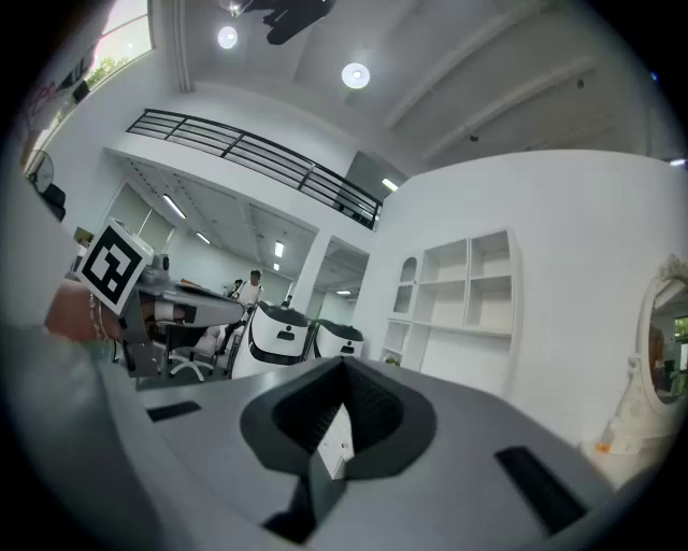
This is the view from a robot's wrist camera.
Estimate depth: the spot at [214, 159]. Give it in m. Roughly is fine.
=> 1.78
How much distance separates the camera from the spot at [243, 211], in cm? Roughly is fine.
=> 255
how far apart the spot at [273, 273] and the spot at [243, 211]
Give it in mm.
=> 3884
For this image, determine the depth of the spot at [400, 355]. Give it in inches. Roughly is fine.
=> 50
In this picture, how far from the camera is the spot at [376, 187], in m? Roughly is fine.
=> 4.50
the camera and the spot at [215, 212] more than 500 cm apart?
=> no
